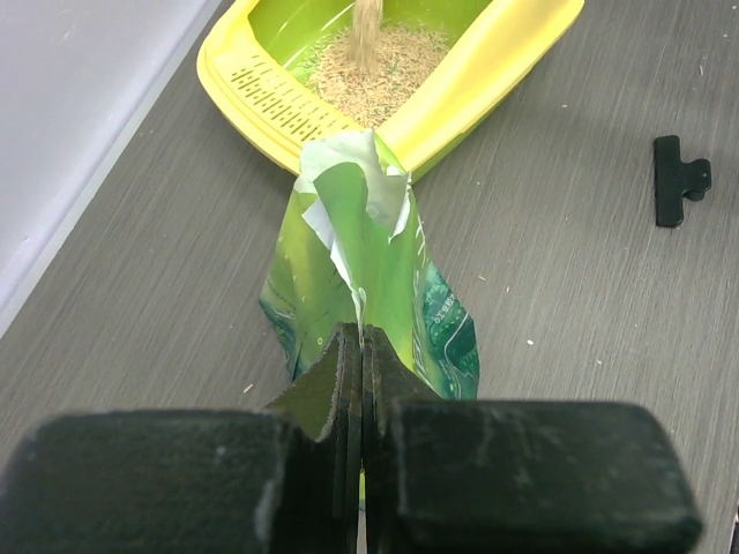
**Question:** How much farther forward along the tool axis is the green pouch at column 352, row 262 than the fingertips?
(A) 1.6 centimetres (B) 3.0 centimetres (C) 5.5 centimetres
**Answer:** (B)

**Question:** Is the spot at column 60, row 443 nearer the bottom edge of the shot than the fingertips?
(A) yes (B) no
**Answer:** (A)

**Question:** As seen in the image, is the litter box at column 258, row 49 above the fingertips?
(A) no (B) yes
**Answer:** (B)

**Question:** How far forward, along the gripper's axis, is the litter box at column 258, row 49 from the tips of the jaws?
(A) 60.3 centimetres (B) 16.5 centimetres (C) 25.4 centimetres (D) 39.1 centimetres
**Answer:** (D)

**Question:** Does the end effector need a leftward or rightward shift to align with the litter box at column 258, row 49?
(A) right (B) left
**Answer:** (B)

